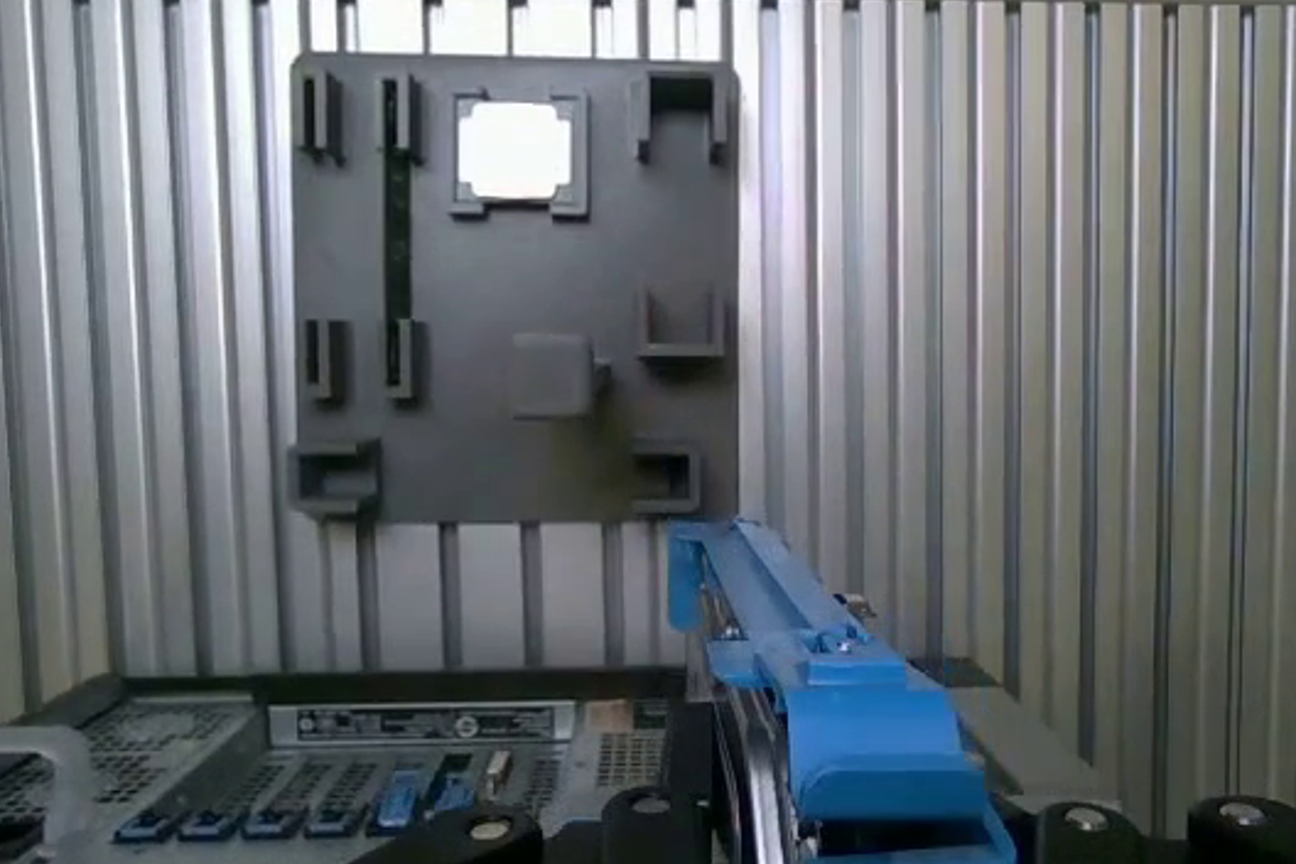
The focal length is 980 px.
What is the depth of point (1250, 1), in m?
0.480
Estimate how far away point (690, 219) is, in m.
0.459
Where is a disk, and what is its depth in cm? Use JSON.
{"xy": [808, 661], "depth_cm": 13.2}
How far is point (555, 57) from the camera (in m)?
0.452
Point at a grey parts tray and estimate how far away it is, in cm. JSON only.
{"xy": [516, 413], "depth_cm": 32.3}
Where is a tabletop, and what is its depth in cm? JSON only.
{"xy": [1103, 339], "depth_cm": 48.2}
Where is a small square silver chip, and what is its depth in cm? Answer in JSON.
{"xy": [516, 148], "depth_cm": 44.0}
